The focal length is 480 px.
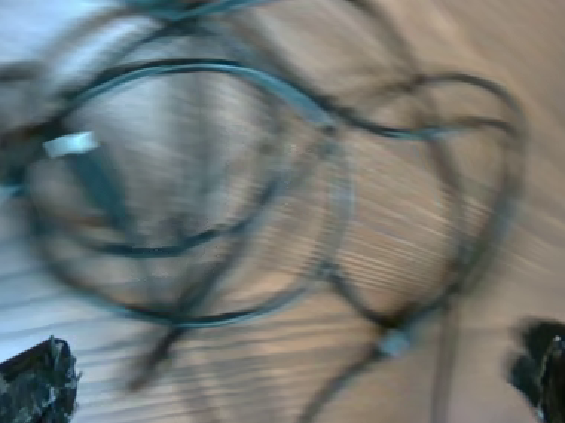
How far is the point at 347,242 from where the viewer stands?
0.898ft

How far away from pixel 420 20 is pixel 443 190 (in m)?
0.111

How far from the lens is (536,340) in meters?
0.232

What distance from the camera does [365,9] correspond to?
0.233 meters

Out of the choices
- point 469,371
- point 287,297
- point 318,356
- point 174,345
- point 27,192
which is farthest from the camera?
point 469,371

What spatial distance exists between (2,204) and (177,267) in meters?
0.073

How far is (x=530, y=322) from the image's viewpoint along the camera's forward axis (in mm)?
447

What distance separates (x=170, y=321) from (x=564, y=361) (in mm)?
173

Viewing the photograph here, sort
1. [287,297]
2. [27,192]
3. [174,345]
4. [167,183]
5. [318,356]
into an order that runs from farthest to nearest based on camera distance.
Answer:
[318,356]
[287,297]
[174,345]
[167,183]
[27,192]

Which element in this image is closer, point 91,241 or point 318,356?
point 91,241

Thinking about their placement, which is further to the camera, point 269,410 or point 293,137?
point 269,410

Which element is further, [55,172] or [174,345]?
[174,345]

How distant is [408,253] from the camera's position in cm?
30.8

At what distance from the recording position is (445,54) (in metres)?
0.273

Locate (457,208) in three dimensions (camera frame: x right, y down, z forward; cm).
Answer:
(12.1, -0.2, 32.5)

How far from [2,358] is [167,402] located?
0.079 meters

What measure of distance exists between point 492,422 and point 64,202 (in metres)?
0.452

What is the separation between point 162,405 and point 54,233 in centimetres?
10.3

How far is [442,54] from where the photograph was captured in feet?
0.892

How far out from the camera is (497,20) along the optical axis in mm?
291

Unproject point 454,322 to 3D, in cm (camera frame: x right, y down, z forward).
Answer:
(13.3, 8.6, 36.6)

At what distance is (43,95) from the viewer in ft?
0.556

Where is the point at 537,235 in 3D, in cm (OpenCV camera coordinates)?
(22.2, 2.1, 40.4)
